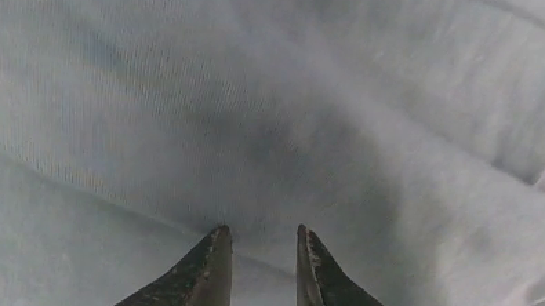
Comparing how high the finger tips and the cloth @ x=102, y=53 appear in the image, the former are lower.
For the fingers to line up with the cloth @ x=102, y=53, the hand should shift 0.04 m to the left.
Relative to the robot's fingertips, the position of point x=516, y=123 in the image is higher.
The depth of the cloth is 0.13 m.
